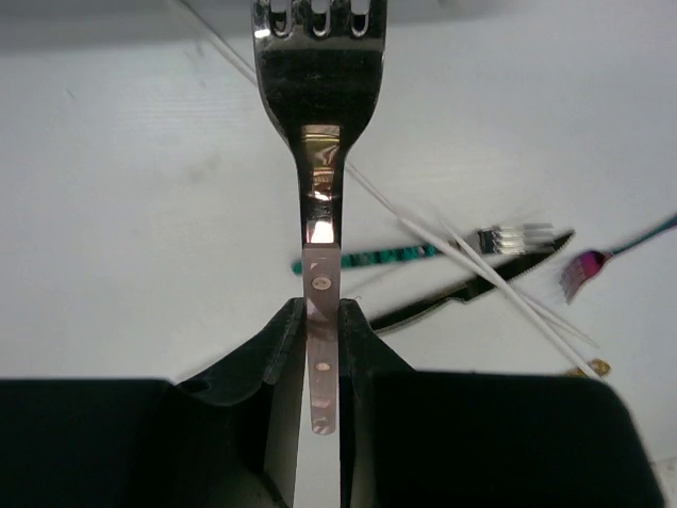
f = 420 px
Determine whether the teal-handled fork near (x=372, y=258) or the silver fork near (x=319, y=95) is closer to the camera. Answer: The silver fork is the nearer one.
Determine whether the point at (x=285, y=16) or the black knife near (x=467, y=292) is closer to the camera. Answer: The point at (x=285, y=16) is the nearer one.
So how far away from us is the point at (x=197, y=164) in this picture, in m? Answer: Estimated at 0.312 m.
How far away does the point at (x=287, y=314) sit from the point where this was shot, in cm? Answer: Maybe 12.4 cm.
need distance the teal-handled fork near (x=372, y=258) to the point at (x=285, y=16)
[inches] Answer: It's about 9.8 in.
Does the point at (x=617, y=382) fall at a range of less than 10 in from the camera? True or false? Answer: False
